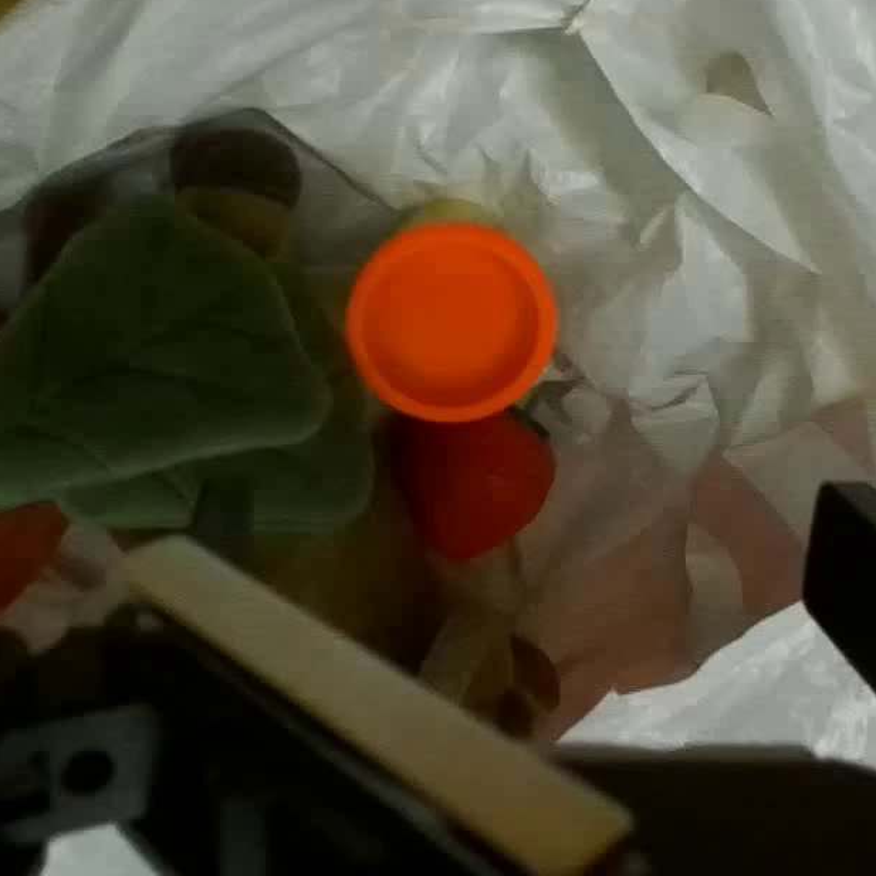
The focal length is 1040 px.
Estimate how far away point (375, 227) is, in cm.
29.6
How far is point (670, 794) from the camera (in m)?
0.087
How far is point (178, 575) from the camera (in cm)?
11.7
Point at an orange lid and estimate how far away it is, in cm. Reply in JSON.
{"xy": [450, 322], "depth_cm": 25.7}
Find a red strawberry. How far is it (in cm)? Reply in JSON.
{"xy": [473, 491], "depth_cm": 29.5}
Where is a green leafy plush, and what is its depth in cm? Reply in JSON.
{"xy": [137, 352], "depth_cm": 21.0}
